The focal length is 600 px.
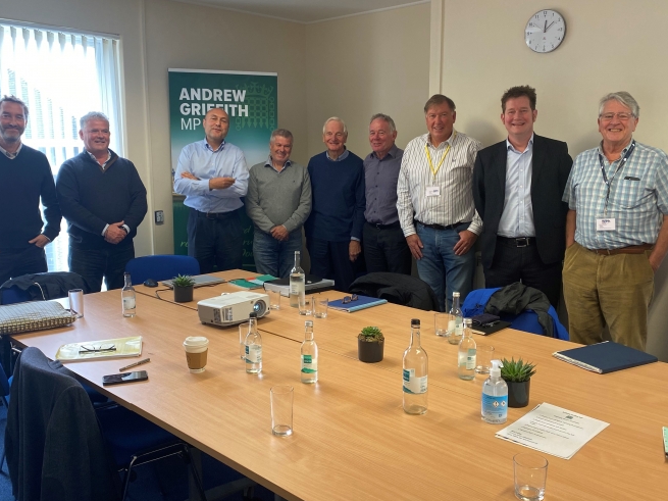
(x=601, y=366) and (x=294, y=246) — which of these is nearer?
(x=601, y=366)

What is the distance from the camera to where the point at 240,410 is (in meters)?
1.91

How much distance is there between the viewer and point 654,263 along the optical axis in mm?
3615

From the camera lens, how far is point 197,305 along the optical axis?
3037mm

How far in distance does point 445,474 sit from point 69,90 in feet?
15.0

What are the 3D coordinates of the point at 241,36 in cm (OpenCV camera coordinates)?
(-93, -215, 599)

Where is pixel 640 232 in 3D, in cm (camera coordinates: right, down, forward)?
(181, -11, 352)

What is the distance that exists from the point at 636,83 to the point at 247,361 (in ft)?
10.9

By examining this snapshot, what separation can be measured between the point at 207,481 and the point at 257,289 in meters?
1.09

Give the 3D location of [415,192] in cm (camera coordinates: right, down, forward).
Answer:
(64, -45, 465)

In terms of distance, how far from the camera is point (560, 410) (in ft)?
6.13

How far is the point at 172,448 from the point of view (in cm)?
235

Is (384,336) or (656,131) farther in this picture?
(656,131)

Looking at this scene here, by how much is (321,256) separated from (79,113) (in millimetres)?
2357

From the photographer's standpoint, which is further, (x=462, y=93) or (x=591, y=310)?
(x=462, y=93)

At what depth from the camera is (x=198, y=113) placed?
18.4ft

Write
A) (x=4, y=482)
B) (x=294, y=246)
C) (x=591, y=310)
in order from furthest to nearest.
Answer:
(x=294, y=246)
(x=591, y=310)
(x=4, y=482)

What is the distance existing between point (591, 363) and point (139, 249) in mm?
4291

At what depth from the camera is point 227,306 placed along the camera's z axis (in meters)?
2.79

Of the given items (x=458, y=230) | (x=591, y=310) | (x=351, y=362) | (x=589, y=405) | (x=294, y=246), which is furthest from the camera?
(x=294, y=246)

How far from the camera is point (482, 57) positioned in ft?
15.7

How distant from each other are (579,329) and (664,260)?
815mm

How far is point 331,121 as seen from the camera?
5197 millimetres
